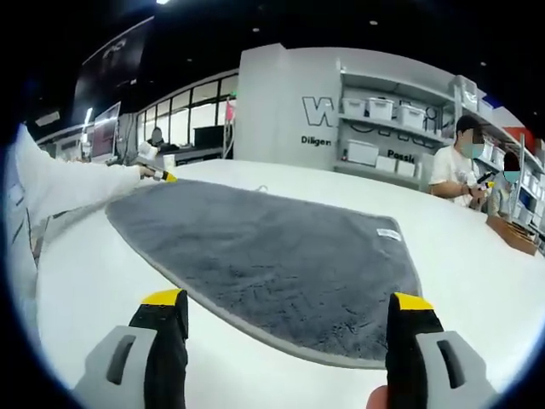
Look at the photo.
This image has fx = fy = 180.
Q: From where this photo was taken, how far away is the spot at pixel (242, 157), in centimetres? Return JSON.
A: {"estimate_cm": 288.3}
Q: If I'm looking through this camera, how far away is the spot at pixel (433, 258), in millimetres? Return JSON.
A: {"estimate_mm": 239}
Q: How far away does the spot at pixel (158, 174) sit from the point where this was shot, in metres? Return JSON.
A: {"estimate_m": 0.499}
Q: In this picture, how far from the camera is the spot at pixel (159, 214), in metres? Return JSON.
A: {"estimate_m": 0.322}
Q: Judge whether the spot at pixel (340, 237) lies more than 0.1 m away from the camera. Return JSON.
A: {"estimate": true}
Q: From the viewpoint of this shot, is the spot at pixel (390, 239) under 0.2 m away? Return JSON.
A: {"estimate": false}
